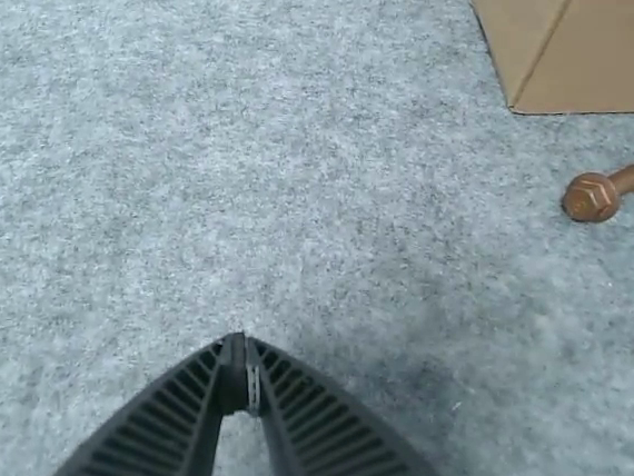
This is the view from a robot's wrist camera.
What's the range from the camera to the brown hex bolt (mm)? 191 mm.
